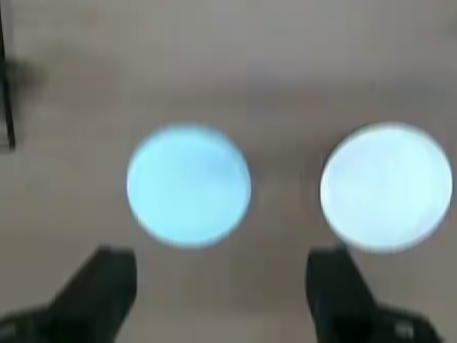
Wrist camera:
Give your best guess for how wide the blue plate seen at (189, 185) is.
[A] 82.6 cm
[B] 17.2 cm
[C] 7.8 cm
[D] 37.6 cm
[B]
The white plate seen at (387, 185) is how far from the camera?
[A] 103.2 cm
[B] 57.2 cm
[B]
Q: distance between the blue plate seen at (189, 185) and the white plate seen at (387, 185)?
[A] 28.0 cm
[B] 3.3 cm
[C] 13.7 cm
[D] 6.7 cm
[A]
